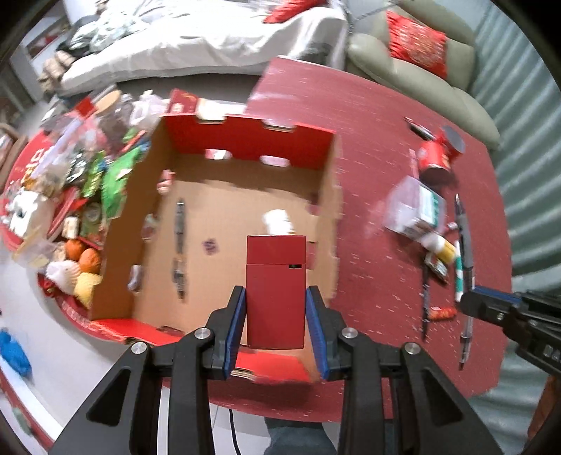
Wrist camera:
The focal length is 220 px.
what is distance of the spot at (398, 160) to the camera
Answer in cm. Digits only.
35.9
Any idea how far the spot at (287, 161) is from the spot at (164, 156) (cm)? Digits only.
19.3
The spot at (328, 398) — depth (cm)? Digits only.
23.0
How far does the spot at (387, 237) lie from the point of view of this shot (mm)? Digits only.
307
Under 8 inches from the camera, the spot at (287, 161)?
No.
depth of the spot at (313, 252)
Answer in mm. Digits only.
289
